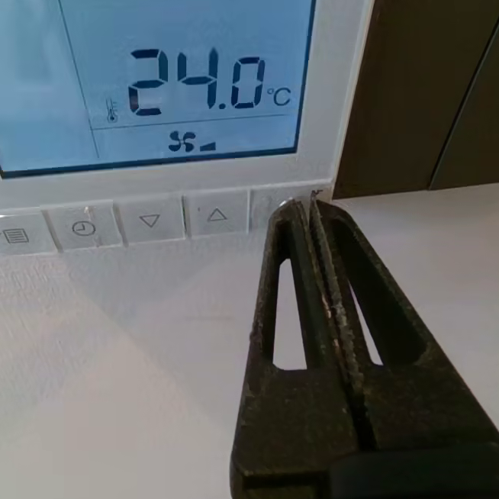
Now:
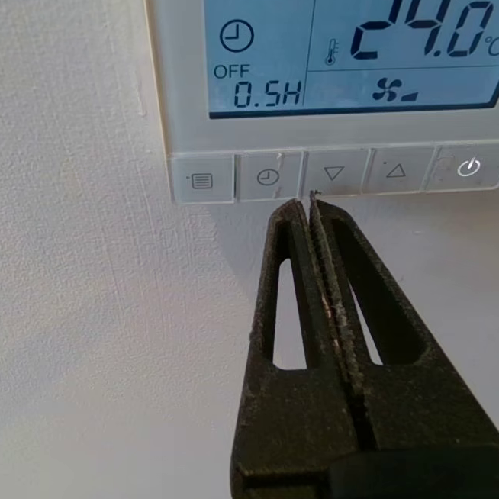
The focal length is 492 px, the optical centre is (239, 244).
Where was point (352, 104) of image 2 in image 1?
[151, 156]
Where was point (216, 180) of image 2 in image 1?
[30, 234]
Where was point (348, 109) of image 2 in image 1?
[142, 164]
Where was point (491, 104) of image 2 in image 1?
[294, 149]
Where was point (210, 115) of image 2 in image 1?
[3, 175]
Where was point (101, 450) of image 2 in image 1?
[11, 479]
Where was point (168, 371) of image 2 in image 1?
[59, 403]
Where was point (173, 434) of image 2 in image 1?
[82, 460]
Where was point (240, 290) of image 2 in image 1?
[112, 324]
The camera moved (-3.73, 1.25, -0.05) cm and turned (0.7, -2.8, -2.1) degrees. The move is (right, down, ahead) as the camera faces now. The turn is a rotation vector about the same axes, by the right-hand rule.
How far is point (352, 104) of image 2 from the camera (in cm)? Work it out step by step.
Match in image 1: (151, 156)
Lens distortion: small
Corrected for the turn = (151, 156) rotated by (-0.7, 2.8, 2.1) degrees = (179, 160)
Parallax in x = 179 - 352 = -173 px
Pixels from centre = 179 - 239 = -60 px
Depth = (focal length * move right - pixels from centre * move ahead) / parallax = (492 * (-3.73) - (-60) * (-0.05)) / (-173) = (-1835.16 - 3) / (-173) = -1838.16 / (-173) = 10.6 cm
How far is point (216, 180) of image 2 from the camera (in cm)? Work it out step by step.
Match in image 1: (30, 234)
Lens distortion: small
Corrected for the turn = (30, 234) rotated by (-0.7, 2.8, 2.1) degrees = (58, 233)
Parallax in x = 58 - 216 = -158 px
Pixels from centre = 58 - 239 = -181 px
Depth = (focal length * move right - pixels from centre * move ahead) / parallax = (492 * (-3.73) - (-181) * (-0.05)) / (-158) = (-1835.16 - 9.05) / (-158) = -1844.21 / (-158) = 11.7 cm
